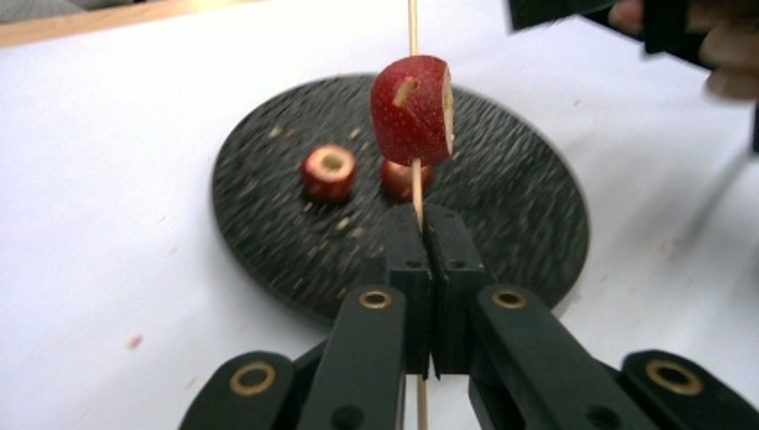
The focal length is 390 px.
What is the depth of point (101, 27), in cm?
34.1
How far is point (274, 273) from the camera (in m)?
0.170
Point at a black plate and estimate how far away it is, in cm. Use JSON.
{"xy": [301, 242], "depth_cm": 19.1}
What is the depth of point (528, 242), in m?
0.205
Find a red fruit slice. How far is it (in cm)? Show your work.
Location: (412, 94)
Opposite edges: (411, 56), (411, 158)
Size in pixels = 158 - 56 = 102 px
True size ≈ 2.4 cm
Distance from the camera = focal length * true size / size in pixels = 390 * 2.4 / 102 = 9.2 cm
